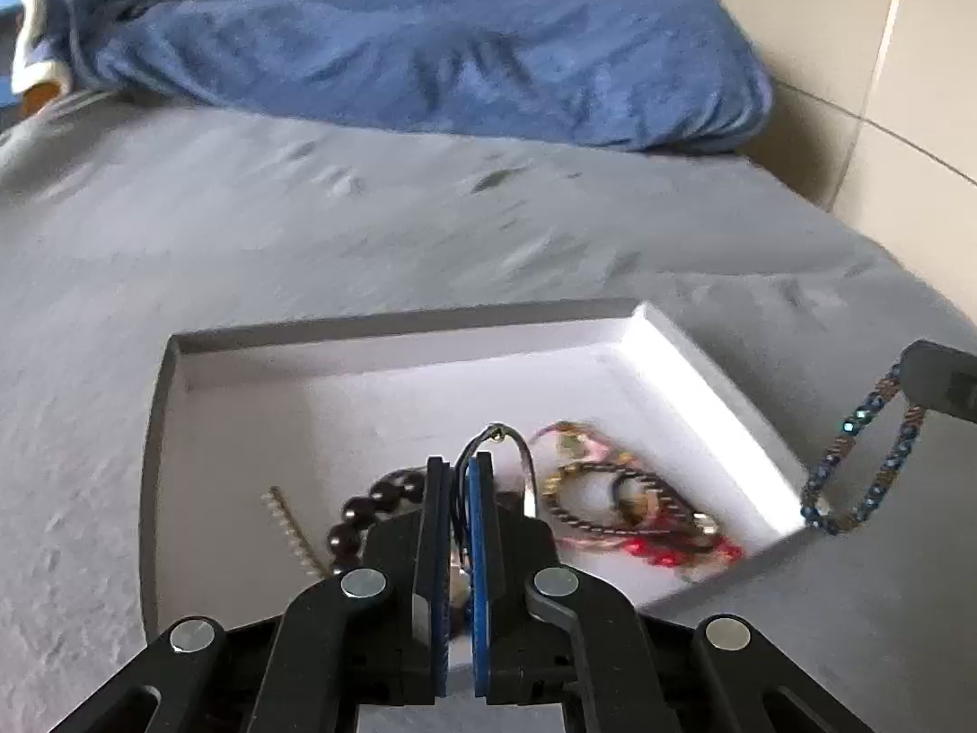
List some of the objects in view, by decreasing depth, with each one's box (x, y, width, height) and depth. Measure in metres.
- white box: [140, 301, 664, 335], 0.279 m
- black beaded bracelet: [541, 461, 180, 89], 0.239 m
- black beaded bracelet: [327, 469, 99, 105], 0.229 m

